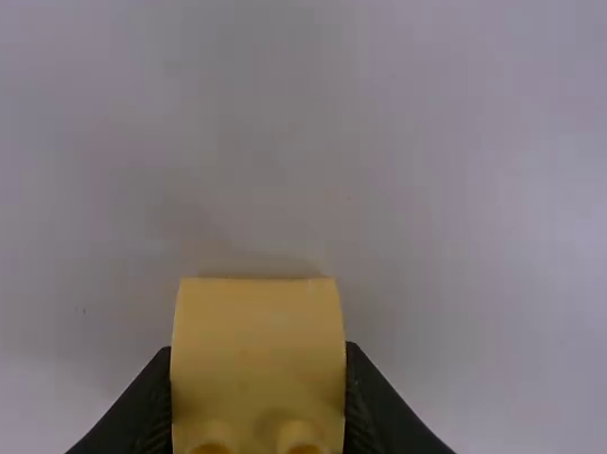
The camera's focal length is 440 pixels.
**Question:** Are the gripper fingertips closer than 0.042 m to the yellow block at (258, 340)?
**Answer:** yes

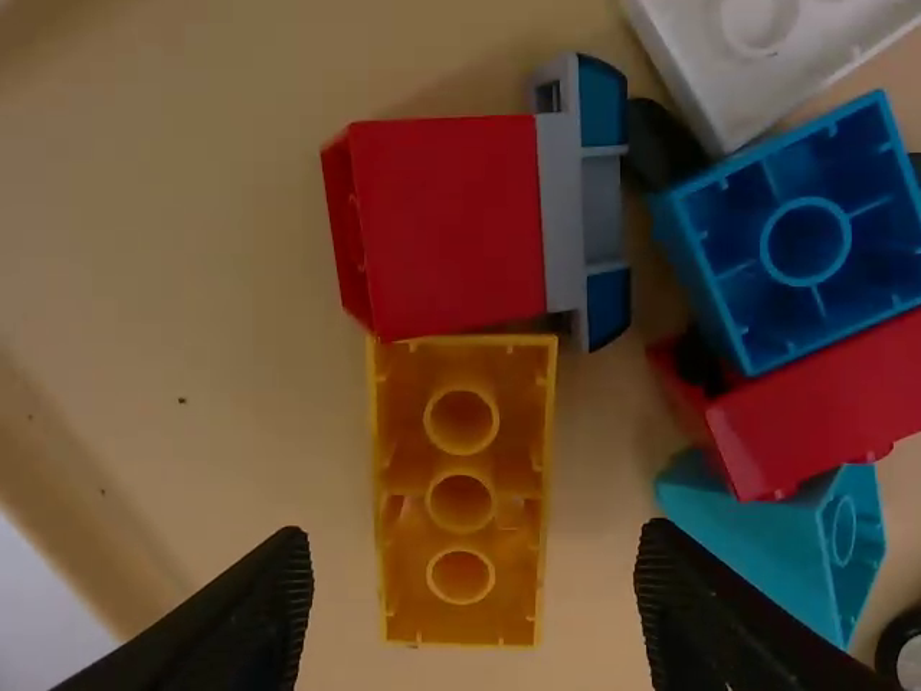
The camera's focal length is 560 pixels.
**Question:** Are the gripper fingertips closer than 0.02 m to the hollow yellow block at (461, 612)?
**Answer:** no

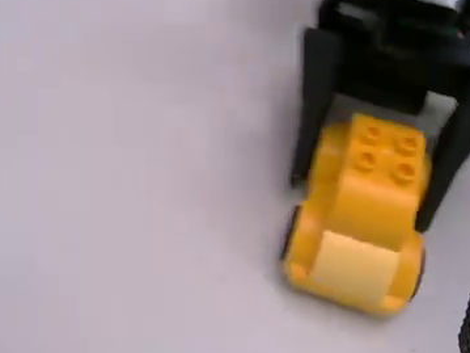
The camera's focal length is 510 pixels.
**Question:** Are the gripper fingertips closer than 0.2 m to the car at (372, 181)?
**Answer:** yes

